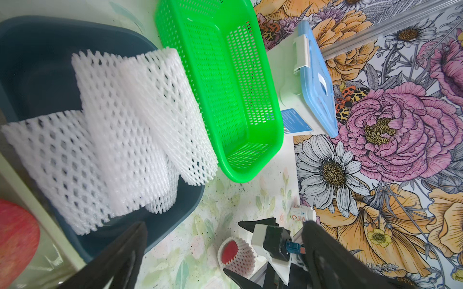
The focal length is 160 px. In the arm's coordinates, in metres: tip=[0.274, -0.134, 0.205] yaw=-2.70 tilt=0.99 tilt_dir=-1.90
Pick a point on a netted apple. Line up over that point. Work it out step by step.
Netted apple: pixel (237, 252)
Spot straight below the gripper: (123, 196)
Offset right in the picture: about 0.189 m
Offset up in the picture: about -0.113 m
Picture right, in the arm's axes = (cos(yaw), sin(yaw)) = (cos(-2.70), sin(-2.70)) = (-0.904, -0.427)
Picture up, in the arm's axes = (-sin(yaw), cos(yaw)) = (0.427, -0.904)
Move = offset right * picture right + offset up * picture up = 0.189 * (-0.904, -0.427) + (-0.113) * (0.427, -0.904) = (-0.219, 0.021) m
New position = tip + move = (0.274, -0.134) + (-0.219, 0.021) = (0.055, -0.113) m
Length of the move = sqrt((-0.219)^2 + 0.021^2) = 0.220 m
Already lined up (within 0.02 m)? 0.220 >= 0.02, so no
